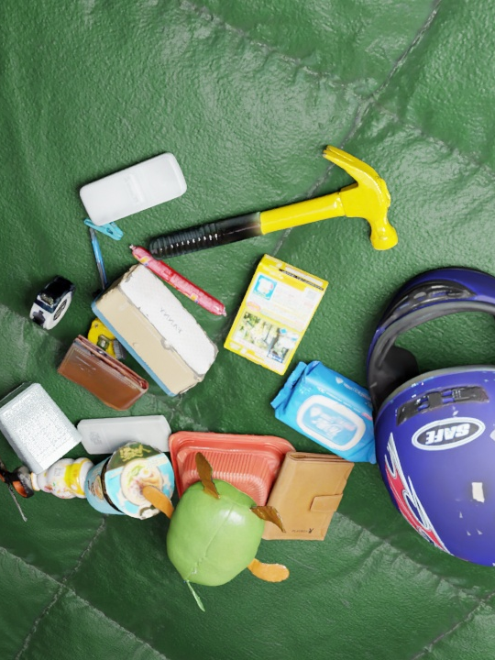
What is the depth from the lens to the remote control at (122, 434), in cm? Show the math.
Edges: (81, 436), (171, 431)
Physical span across the view ≈ 13.6 cm
Apparent span = √((171 - 81)² + (436 - 431)²) = 90 px
Focal length ≈ 840 px
Distance = focal length · physical span / apparent span = 840 · 13.6 / 90 = 126.9 cm
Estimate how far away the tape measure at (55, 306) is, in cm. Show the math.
Edges: (66, 278), (38, 325)
Physical span across the view ≈ 7.6 cm
Apparent span = √((66 - 38)² + (325 - 278)²) = 55 px
Distance = focal length · physical span / apparent span = 840 · 7.6 / 55 = 116.1 cm
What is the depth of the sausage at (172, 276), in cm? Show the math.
Edges: (129, 247), (226, 315)
Physical span across the view ≈ 15.4 cm
Apparent span = √((226 - 129)² + (315 - 247)²) = 118 px
Distance = focal length · physical span / apparent span = 840 · 15.4 / 118 = 109.6 cm
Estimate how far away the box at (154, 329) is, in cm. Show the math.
Edges: (114, 282), (202, 380)
Physical span across the view ≈ 17.3 cm
Apparent span = √((202 - 114)² + (380 - 282)²) = 132 px
Distance = focal length · physical span / apparent span = 840 · 17.3 / 132 = 110.1 cm
